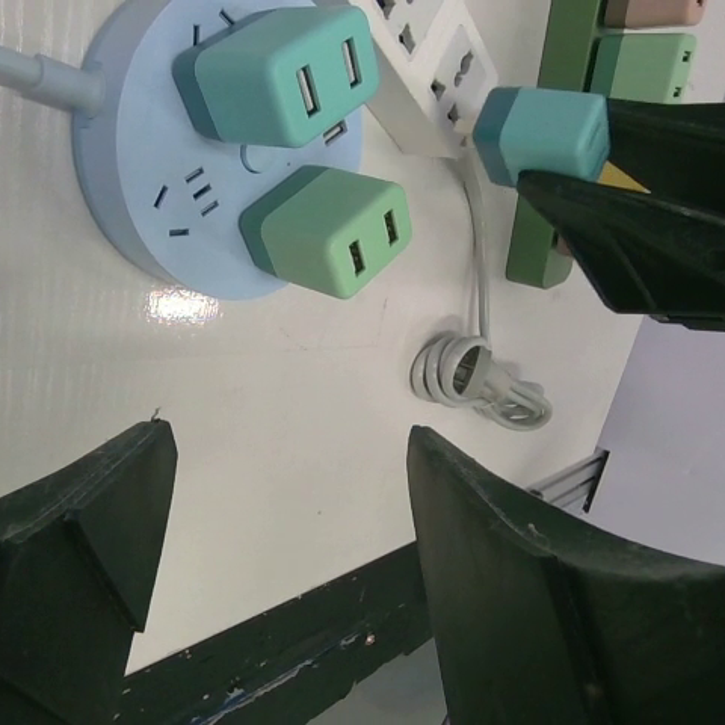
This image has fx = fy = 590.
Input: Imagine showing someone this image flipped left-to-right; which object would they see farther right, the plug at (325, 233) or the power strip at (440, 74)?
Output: The plug.
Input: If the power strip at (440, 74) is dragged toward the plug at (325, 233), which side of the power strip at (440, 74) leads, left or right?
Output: Left.
